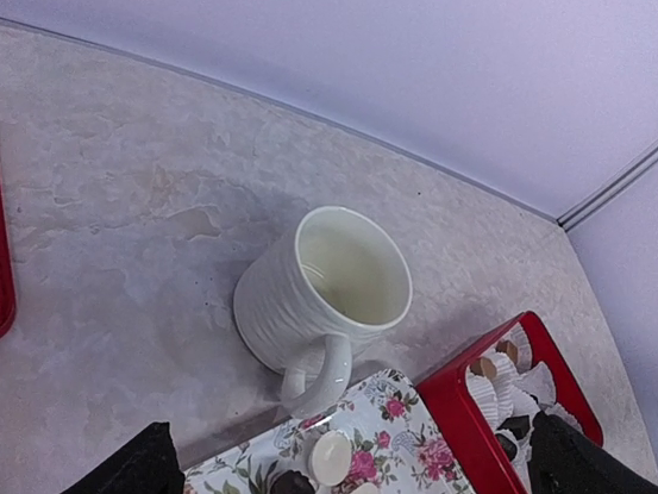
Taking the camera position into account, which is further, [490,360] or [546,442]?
[490,360]

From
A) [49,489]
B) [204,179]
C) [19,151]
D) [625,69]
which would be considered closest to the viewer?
[49,489]

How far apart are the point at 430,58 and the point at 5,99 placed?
0.464 meters

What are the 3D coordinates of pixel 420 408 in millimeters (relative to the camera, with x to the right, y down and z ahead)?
(72, 130, 315)

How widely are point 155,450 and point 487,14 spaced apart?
1.732 feet

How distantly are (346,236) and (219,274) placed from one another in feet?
0.319

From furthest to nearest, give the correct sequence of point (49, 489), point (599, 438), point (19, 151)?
point (599, 438)
point (19, 151)
point (49, 489)

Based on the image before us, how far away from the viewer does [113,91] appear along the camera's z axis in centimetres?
33.5

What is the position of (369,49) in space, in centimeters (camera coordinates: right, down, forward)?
(4.6, -23.2, 45.6)

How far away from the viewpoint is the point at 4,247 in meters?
0.209

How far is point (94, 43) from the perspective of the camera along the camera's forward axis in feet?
1.198

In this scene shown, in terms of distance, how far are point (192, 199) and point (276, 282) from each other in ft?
0.408

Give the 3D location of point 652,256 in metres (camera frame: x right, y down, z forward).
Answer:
(0.670, 0.023, 0.692)

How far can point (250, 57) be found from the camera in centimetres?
44.0

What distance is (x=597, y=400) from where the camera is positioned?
1.691 feet

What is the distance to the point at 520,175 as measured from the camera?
0.706m

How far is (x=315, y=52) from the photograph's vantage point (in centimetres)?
45.1

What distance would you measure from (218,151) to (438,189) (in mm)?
323

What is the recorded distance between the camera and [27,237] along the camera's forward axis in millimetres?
228

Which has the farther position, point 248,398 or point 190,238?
point 190,238

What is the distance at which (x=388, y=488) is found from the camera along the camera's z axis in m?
0.270

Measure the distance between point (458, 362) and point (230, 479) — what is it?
21.0 cm

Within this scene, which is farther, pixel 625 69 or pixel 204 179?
pixel 625 69
